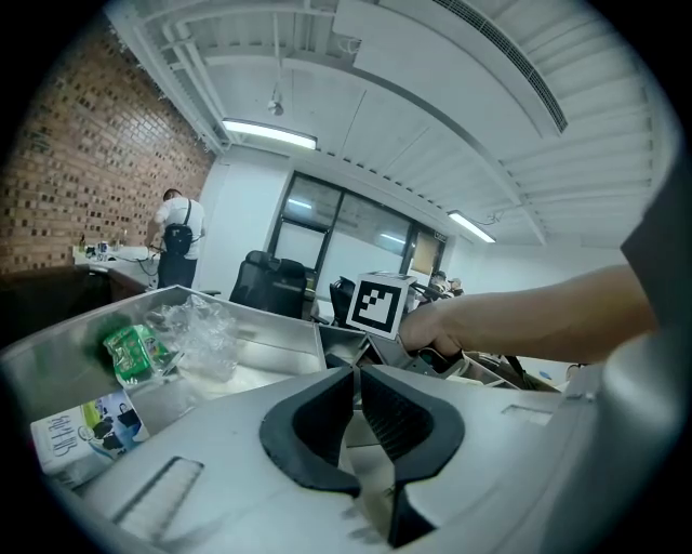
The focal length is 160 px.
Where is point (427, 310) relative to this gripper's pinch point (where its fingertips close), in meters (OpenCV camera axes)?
(0.089, -0.013, 0.075)

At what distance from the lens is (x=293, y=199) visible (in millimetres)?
2600

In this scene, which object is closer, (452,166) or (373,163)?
(452,166)

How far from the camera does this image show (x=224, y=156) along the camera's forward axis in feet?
6.295

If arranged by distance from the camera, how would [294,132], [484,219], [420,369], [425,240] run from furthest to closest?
[425,240] > [484,219] > [294,132] > [420,369]

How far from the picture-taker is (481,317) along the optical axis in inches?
5.58

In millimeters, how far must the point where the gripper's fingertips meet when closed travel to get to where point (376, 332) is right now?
74

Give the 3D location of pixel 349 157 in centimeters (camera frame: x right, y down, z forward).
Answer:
(2.3, -183.0, 216.8)

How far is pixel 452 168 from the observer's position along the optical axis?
1648mm

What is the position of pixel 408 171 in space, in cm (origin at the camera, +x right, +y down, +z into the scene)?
(88.2, -155.8, 208.2)

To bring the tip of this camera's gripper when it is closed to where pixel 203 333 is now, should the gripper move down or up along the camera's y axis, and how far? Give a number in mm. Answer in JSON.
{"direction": "down", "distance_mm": 35}

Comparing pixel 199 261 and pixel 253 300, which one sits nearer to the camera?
pixel 253 300

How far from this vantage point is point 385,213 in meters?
2.953

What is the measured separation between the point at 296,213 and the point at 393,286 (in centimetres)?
285.4

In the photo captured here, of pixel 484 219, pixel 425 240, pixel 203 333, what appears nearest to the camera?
pixel 203 333

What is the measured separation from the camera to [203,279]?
209.8 cm

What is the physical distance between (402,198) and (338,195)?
1.125 meters

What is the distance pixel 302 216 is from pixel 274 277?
1592 millimetres

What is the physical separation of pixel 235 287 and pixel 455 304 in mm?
1987

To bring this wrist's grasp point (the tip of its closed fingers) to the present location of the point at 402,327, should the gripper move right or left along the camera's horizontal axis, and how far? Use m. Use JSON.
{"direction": "right", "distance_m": 0.057}

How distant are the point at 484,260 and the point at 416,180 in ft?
7.784

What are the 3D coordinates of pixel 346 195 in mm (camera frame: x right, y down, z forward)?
(-31, -1473, 2755)

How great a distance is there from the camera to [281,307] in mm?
1549

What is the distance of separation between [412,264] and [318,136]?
9.118ft

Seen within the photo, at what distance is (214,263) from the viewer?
2.122 meters

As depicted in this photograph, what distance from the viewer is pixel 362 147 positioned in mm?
1878

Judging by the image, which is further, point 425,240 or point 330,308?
point 425,240
